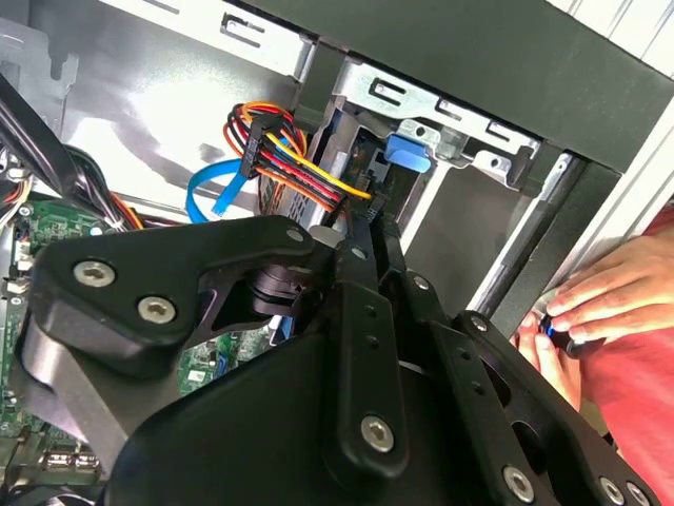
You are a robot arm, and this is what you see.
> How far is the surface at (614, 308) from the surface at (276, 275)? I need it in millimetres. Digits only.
391
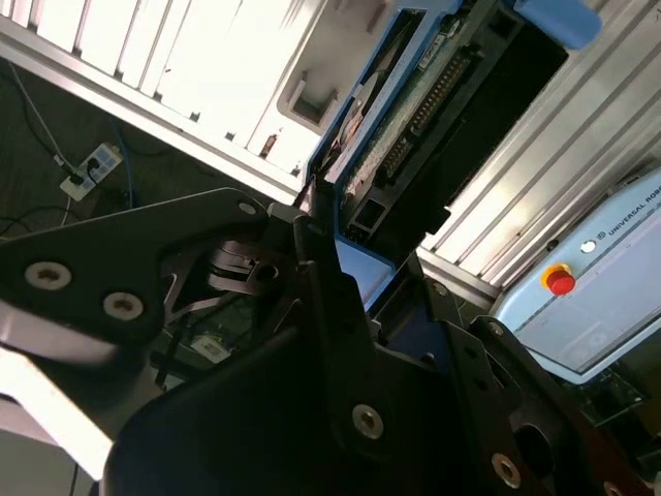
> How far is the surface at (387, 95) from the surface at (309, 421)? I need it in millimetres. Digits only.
108
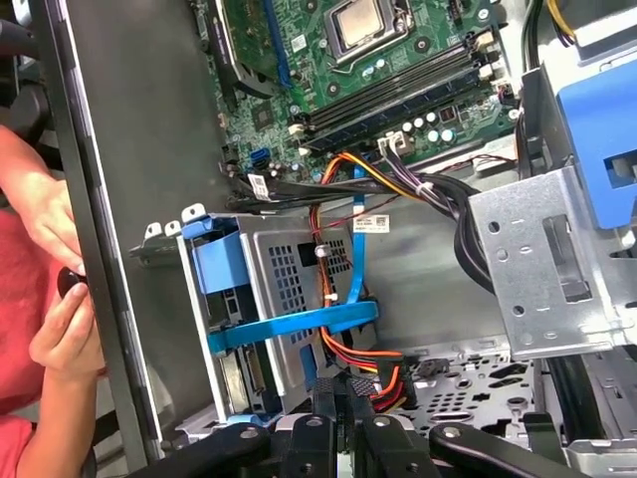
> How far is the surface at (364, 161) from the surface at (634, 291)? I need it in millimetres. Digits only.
175
